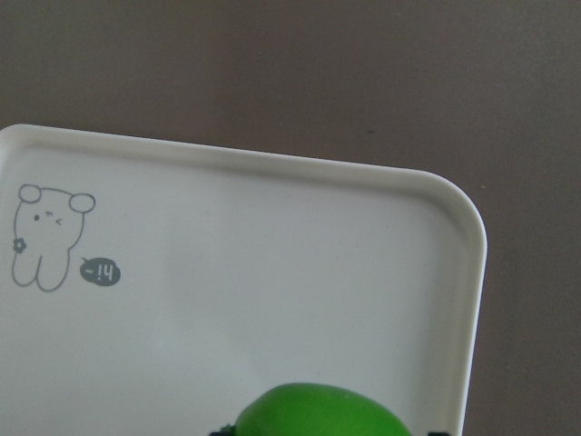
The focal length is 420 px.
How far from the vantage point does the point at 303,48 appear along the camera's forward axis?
0.779 feet

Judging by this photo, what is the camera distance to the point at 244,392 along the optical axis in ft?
0.71

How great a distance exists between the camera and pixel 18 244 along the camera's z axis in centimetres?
26.7

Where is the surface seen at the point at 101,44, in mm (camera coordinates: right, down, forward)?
(-125, -112, 274)

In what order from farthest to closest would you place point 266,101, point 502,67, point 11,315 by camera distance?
point 11,315 → point 266,101 → point 502,67

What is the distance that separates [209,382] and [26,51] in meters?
0.26

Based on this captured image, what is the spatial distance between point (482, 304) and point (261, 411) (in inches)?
4.37

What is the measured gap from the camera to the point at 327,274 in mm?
214

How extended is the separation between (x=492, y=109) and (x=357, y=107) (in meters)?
0.07

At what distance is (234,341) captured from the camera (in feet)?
0.73

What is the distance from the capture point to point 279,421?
0.546 feet

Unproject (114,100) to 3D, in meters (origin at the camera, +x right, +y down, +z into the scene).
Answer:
(-0.112, -0.073, 0.265)

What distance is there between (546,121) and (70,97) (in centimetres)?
27.9

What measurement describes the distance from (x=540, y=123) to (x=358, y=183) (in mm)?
91

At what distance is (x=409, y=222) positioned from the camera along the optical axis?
207 millimetres

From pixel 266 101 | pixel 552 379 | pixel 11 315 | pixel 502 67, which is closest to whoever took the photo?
pixel 552 379

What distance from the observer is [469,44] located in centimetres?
21.4

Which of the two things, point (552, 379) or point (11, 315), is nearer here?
point (552, 379)

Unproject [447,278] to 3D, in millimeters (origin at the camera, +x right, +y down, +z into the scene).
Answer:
(74, 29, 199)

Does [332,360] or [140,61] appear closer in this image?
[332,360]

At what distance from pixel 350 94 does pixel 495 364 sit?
0.15 metres

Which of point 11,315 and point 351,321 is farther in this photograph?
point 11,315

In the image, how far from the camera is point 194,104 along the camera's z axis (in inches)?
9.84
